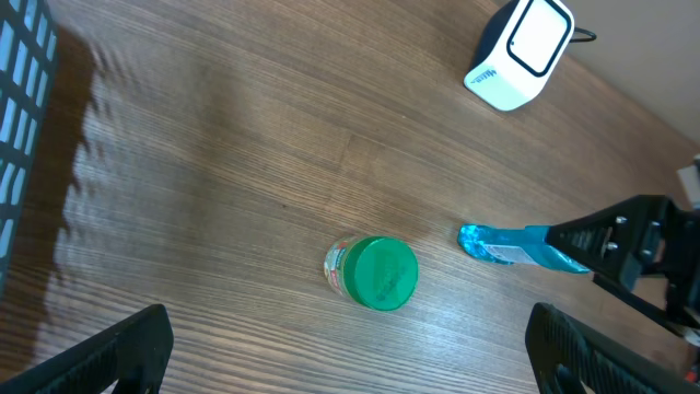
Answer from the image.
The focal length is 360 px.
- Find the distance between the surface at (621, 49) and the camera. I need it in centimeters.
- roughly 54.1 cm
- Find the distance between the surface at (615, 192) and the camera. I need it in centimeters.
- roughly 58.4 cm
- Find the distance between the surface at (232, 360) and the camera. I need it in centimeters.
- roughly 33.8 cm
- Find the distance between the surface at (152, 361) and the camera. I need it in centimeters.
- roughly 8.7 cm
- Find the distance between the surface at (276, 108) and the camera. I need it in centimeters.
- roughly 37.6 cm
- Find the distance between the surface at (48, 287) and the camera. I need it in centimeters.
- roughly 28.9 cm
